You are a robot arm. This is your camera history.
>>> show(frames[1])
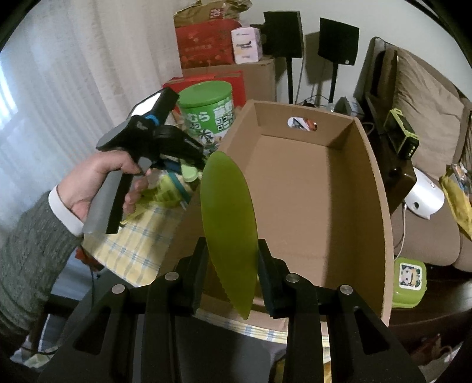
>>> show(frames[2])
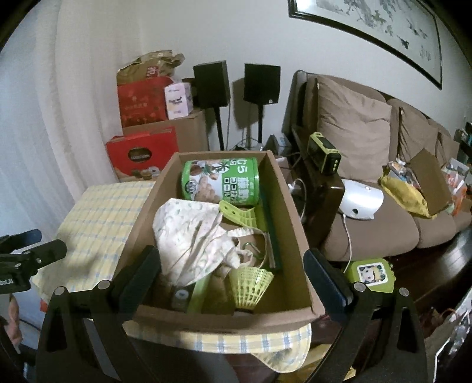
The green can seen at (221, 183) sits 33.4 cm from the camera.
